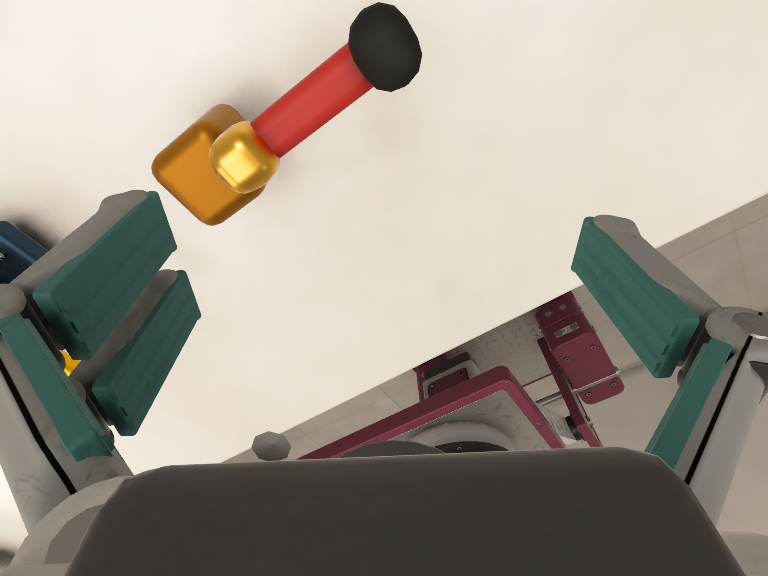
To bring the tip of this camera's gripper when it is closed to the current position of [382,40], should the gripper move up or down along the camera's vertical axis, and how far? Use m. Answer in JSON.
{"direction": "up", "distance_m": 0.081}

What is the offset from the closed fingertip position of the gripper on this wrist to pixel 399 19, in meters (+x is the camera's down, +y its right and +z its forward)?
(-0.090, 0.007, 0.030)

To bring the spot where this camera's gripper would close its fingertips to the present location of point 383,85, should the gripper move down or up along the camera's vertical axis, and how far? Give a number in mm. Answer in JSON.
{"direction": "up", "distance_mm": 70}

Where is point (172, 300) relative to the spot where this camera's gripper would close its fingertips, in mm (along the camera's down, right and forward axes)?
(15, -60, -8)

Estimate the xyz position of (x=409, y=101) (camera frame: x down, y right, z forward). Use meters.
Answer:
(-0.127, 0.017, 0.294)

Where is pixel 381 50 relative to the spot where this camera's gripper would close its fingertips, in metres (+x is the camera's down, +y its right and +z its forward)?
(-0.079, 0.000, 0.031)

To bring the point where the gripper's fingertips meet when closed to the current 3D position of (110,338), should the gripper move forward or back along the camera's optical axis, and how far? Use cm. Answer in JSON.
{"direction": "back", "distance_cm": 2.5}

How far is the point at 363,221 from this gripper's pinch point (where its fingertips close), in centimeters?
21.9

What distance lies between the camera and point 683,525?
20mm

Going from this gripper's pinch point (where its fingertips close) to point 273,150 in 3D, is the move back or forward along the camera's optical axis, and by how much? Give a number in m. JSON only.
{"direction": "forward", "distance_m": 0.067}

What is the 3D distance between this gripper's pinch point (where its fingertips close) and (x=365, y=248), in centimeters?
23.0

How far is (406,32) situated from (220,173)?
9.9 centimetres

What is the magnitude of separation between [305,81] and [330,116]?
17 millimetres

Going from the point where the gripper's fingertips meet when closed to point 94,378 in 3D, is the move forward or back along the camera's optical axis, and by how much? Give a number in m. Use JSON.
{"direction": "back", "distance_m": 0.031}

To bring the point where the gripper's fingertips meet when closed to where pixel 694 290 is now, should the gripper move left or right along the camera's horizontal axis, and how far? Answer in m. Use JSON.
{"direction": "right", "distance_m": 0.071}

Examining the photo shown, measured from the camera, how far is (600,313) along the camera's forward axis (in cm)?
158.2

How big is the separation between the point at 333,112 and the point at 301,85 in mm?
17

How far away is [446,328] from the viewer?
0.416 metres

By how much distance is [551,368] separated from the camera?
1.219 metres

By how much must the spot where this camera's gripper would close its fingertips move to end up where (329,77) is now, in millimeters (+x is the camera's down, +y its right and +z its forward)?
(-77, -22, 49)
